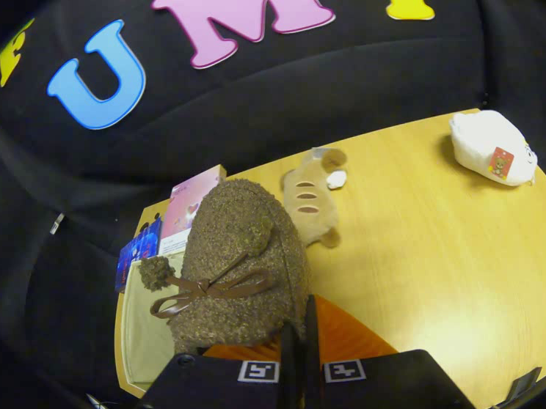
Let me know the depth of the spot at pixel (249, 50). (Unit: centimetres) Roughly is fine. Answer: It's roughly 45 centimetres from the lens.
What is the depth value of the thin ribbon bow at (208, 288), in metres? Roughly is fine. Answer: That's 0.12 metres.
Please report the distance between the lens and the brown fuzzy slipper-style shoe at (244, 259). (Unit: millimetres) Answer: Its depth is about 127 millimetres.
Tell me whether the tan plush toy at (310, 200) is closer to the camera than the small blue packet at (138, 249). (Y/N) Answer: Y
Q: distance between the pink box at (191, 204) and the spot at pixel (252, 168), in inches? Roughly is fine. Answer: About 10 inches.
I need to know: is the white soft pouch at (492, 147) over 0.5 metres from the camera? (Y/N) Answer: N
